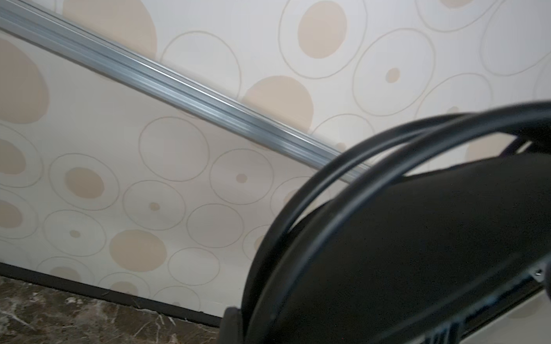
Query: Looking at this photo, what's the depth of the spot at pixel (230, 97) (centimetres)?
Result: 34.8 centimetres.
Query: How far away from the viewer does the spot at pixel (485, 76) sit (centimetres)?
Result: 38.1 centimetres.
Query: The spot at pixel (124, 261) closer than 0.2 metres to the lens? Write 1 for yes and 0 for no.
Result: 0
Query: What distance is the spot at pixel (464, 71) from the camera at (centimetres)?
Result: 37.3 centimetres.
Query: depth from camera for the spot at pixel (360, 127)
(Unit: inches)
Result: 15.6 inches.
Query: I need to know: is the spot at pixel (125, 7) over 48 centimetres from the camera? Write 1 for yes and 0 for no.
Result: 0
